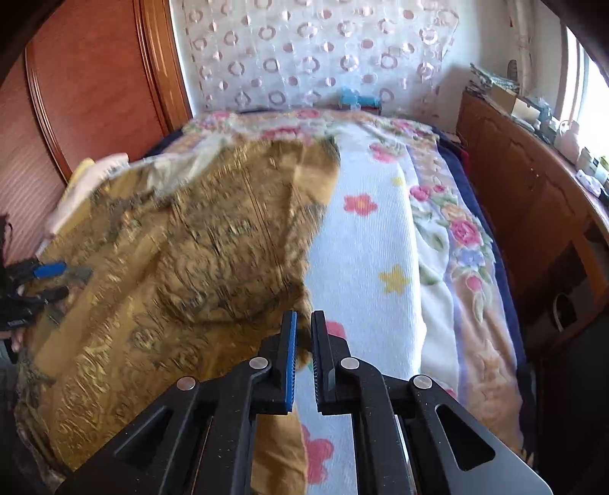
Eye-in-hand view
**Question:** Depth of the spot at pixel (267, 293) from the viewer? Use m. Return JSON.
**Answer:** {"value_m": 0.15}

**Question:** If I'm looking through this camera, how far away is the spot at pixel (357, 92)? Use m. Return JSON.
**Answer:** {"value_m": 1.49}

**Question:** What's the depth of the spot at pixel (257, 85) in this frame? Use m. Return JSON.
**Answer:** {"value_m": 1.57}

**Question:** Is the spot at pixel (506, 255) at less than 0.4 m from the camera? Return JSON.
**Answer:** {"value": false}

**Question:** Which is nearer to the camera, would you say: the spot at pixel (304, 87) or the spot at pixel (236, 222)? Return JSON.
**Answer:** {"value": "spot at pixel (236, 222)"}

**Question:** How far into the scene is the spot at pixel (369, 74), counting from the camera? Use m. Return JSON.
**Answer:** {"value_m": 1.35}

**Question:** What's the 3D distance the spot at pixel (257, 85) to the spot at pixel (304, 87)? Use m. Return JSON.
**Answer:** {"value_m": 0.41}

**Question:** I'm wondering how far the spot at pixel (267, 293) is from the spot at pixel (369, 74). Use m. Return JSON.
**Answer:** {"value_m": 1.96}

